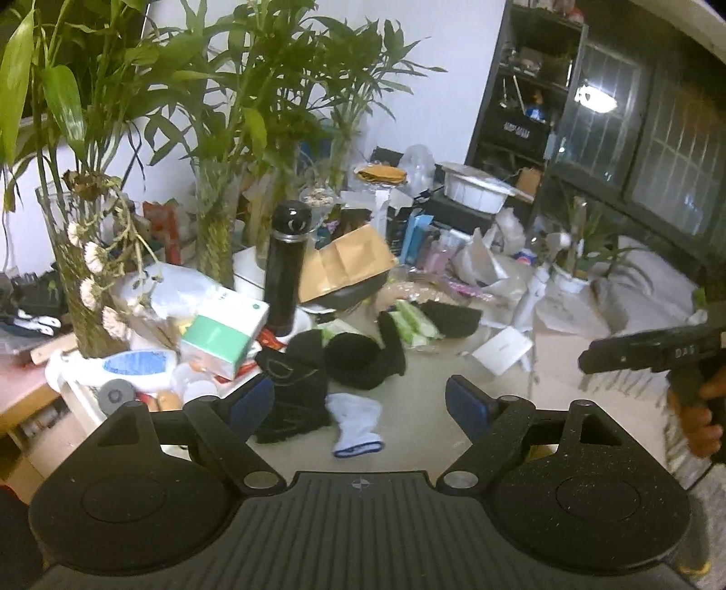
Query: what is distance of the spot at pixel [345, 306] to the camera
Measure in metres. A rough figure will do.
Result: About 0.70 m.
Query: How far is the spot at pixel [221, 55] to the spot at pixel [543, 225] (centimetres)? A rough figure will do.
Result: About 172 cm.
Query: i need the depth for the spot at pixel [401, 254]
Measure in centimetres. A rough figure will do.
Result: About 98 cm.
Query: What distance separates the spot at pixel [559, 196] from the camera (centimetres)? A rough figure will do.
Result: About 154 cm.
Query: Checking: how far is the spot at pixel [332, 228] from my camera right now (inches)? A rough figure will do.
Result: About 34 in.
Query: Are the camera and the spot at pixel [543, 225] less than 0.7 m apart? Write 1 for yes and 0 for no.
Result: 0
